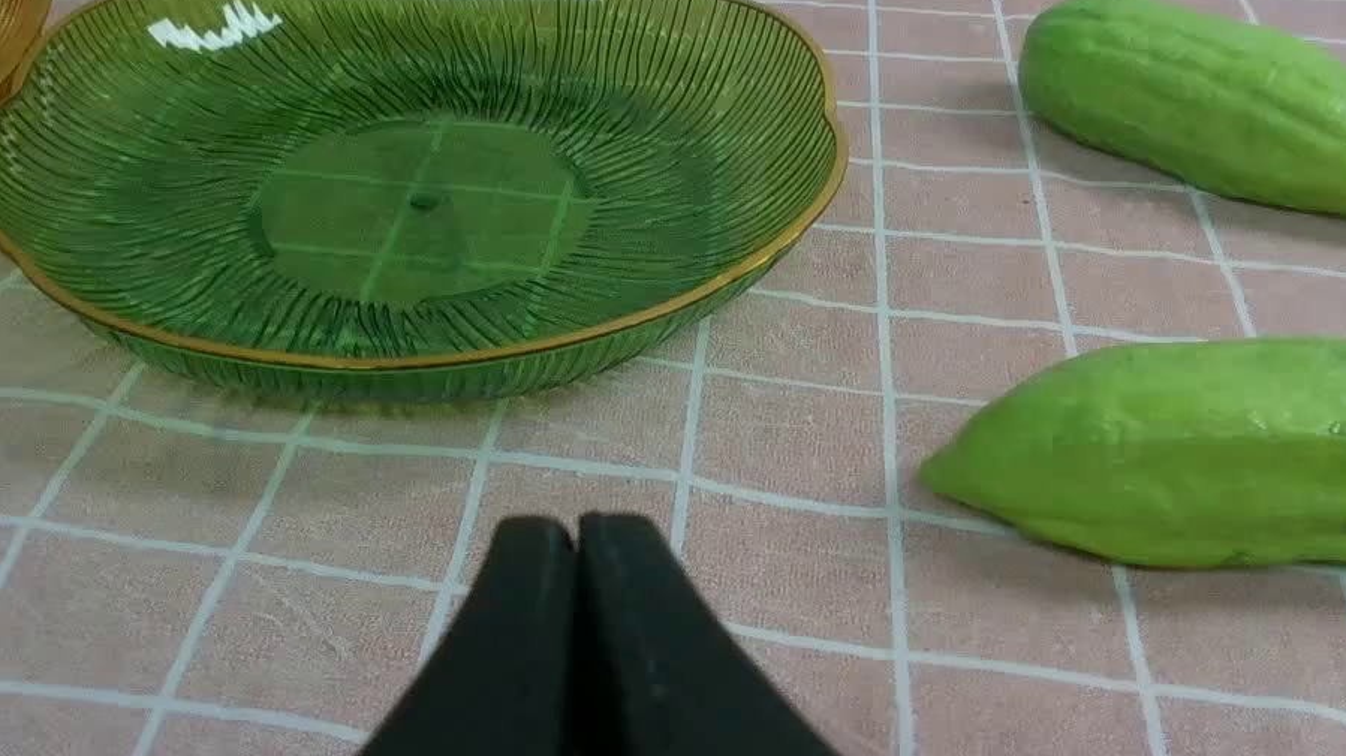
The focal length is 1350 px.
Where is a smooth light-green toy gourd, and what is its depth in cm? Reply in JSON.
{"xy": [1183, 89], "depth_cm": 42.0}
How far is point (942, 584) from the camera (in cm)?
30.0
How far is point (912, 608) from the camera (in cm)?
29.5
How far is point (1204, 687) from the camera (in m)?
0.28
